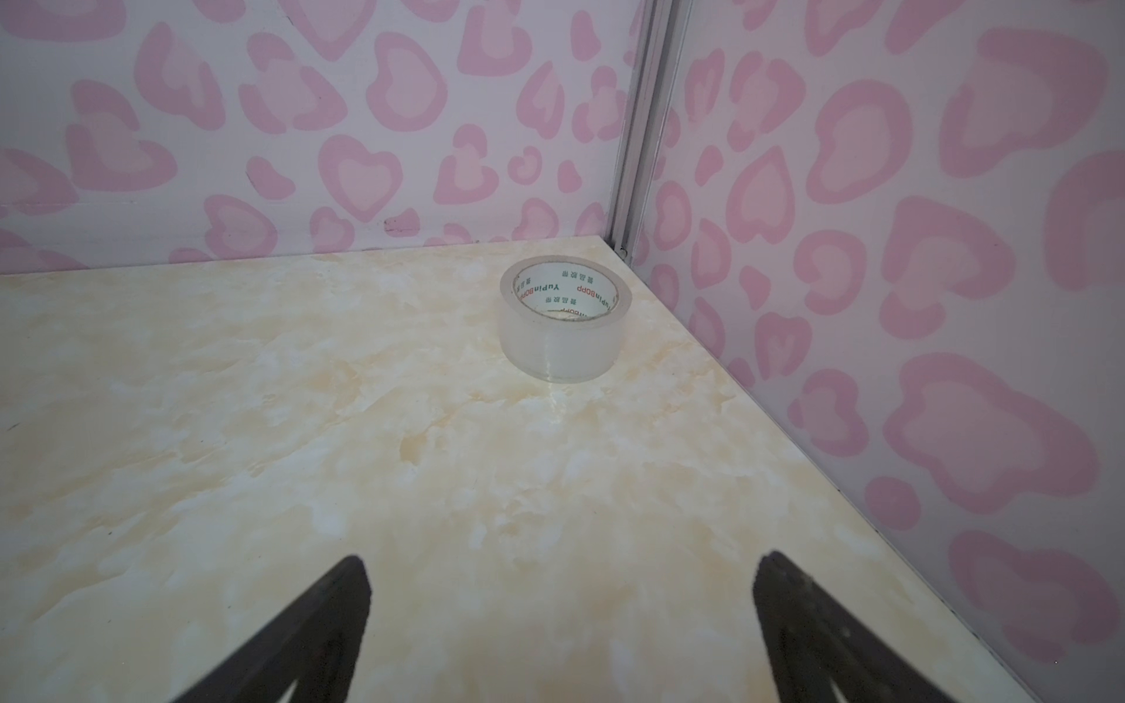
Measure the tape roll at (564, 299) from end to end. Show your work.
True size ≈ 8.9 cm
Edges: (499, 318), (624, 320)
Size in pixels = √((624 − 499)² + (320 − 318)²) = 125 px
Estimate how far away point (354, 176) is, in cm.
38.5
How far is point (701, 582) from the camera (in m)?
0.19
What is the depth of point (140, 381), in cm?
24.5
